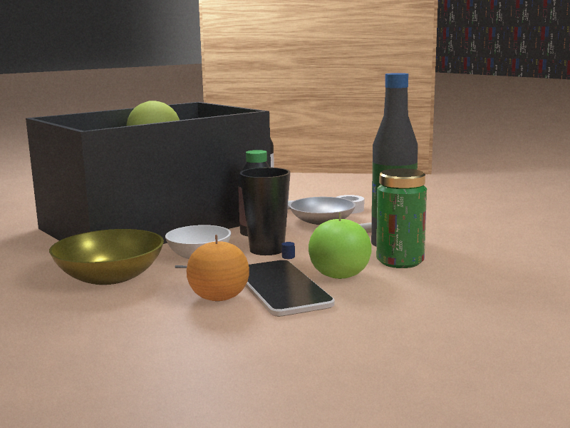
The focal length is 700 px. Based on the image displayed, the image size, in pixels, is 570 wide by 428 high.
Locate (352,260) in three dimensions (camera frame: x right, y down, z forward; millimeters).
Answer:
(78, 54, 803)

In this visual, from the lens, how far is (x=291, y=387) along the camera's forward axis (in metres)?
0.59

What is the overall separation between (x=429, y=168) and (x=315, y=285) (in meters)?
0.68

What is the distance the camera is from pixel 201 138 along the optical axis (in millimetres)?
990

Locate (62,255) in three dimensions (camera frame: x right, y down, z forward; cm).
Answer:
(-27.4, 5.1, 85.8)

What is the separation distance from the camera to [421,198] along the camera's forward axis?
2.775 ft

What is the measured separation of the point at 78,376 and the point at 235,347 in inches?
5.69

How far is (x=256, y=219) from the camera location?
91.1 cm

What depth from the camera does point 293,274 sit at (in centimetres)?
83.0

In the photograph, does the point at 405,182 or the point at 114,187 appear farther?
the point at 114,187

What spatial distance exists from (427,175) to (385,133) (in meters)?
0.51

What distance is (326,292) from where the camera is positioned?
795 millimetres

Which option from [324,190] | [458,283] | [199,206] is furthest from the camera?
[324,190]

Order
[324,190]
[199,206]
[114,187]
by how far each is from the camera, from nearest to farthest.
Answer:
[114,187] < [199,206] < [324,190]

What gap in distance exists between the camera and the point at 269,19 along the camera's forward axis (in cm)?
137.2

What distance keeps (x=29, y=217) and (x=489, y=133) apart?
1260 millimetres

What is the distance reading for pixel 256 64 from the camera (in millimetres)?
1399

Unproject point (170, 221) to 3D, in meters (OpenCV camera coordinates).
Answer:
(-0.162, 0.011, 0.984)

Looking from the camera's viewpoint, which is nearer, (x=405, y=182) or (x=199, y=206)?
(x=405, y=182)

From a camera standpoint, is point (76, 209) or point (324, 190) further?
point (324, 190)

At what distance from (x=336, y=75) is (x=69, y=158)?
633 mm

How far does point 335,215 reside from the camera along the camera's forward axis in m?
1.03

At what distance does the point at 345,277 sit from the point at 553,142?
3.717 ft
